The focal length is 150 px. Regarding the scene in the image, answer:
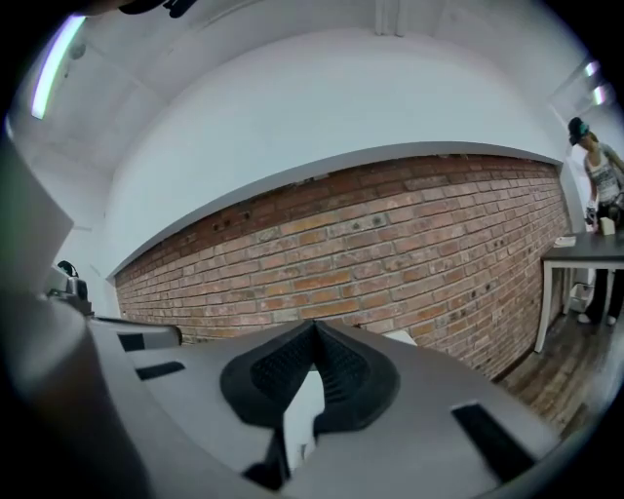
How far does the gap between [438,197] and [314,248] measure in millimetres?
585

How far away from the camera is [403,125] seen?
41.2 cm

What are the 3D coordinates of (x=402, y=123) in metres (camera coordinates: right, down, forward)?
(0.336, -0.485, 0.414)

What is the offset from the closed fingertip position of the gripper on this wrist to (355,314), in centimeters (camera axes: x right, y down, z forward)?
(16.6, 20.4, 43.5)

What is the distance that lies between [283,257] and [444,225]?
0.698 metres

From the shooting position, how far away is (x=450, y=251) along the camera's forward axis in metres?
0.492

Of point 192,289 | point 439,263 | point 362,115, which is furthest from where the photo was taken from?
point 192,289

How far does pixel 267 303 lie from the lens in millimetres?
601

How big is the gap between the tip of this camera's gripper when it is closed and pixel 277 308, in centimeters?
54.8

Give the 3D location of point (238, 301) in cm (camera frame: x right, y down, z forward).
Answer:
(-36.0, 24.7, 62.6)

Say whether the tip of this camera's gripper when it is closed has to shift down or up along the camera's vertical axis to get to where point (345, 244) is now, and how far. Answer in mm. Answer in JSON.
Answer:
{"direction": "up", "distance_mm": 72}

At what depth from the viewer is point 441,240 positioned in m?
0.502

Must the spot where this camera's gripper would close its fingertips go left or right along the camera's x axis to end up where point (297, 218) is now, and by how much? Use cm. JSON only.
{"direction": "left", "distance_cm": 6.4}

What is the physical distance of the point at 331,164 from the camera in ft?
1.600

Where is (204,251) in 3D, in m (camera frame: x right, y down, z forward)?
(-0.589, 0.015, 0.677)

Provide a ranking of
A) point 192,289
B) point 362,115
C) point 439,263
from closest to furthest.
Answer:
point 362,115 → point 439,263 → point 192,289

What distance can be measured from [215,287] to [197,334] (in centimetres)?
37.2

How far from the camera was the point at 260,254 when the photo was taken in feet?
2.028

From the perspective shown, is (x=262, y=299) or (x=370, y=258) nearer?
(x=370, y=258)

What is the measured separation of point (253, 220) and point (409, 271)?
0.701 meters

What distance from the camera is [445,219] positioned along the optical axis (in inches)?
19.78

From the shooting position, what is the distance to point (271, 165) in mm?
481

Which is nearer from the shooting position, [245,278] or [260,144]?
[260,144]

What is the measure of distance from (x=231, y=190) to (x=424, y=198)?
0.786 m

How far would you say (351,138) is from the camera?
44.1cm

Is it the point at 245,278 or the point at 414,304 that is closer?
the point at 414,304

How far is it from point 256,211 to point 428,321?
0.891 m
